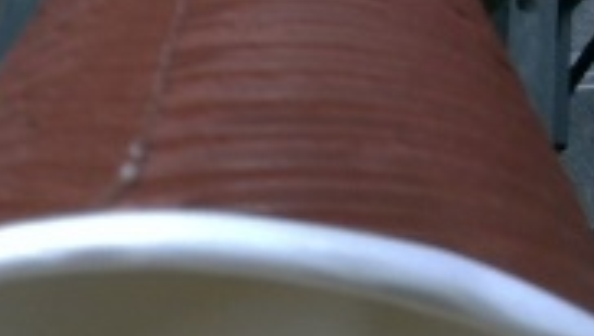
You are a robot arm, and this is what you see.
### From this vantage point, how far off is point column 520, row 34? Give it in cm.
9.6

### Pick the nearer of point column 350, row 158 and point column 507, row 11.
point column 350, row 158

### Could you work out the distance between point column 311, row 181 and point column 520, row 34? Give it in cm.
6.1

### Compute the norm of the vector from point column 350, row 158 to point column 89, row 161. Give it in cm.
1.6

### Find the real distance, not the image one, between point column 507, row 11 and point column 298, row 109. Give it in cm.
5.8

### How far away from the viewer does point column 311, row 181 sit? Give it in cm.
4.3

